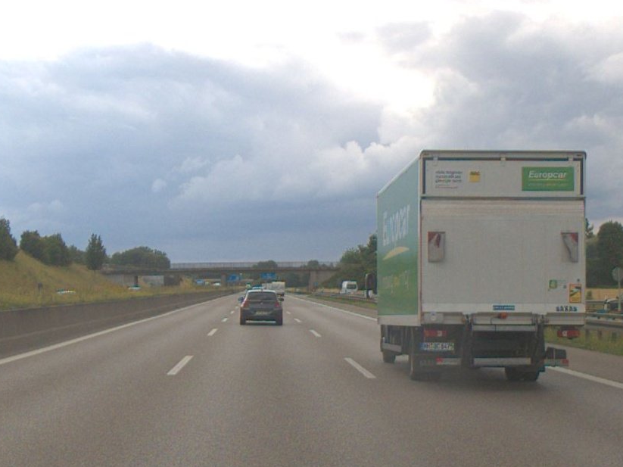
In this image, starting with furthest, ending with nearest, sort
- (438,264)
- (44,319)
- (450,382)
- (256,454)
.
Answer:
(44,319) → (450,382) → (438,264) → (256,454)

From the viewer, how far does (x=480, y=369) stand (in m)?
17.8

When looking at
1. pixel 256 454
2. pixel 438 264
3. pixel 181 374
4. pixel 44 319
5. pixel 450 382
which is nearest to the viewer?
pixel 256 454

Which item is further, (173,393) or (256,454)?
(173,393)

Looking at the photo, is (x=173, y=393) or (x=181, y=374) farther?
(x=181, y=374)

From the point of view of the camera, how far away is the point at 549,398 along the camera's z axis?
17.0m

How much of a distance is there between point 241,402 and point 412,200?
16.9 feet

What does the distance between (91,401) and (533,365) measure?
20.4 ft

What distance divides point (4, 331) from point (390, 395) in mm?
13594

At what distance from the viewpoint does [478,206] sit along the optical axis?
687 inches

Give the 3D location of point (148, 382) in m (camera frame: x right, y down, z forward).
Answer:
(-2.55, 2.23, 19.02)

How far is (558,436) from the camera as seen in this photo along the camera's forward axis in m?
12.8

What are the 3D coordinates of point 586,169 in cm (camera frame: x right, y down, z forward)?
(393, -86, 1763)

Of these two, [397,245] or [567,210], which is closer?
[567,210]

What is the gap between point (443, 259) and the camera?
56.9 ft

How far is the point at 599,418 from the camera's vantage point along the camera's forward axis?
14516 mm

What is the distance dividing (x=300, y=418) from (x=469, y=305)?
411cm

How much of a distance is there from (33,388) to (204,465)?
832 centimetres

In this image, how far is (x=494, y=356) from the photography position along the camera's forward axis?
18.0 metres

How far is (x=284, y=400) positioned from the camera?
16394mm

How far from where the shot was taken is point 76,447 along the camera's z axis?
11468 millimetres

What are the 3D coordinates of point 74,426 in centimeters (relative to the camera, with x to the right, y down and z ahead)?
(-259, 200, 1320)

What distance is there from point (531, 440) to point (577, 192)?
5.88 m
